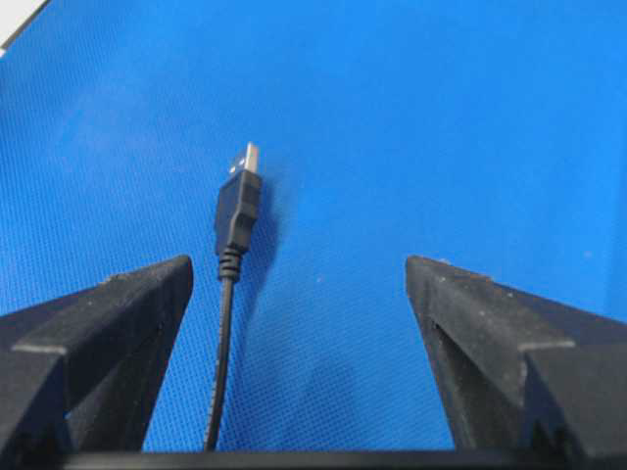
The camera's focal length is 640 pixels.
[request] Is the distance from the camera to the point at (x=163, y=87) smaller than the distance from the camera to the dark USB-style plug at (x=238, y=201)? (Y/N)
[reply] N.
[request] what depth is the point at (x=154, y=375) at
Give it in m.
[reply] 0.127
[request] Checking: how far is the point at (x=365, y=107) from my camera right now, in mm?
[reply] 232
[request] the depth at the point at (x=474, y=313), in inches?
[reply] 4.4
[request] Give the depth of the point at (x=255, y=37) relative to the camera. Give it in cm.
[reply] 25.3
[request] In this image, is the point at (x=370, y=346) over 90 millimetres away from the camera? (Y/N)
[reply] Y.
